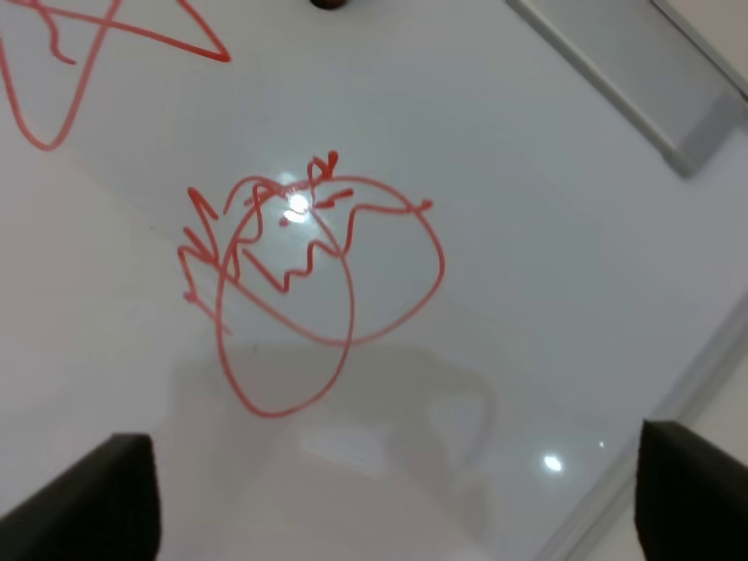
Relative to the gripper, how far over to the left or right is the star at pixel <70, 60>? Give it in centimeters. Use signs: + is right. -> -11.6
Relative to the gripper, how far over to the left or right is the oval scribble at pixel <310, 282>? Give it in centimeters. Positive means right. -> -2.5
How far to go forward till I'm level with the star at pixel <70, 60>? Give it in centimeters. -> 19.8
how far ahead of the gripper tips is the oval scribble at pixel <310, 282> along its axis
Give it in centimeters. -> 17.9
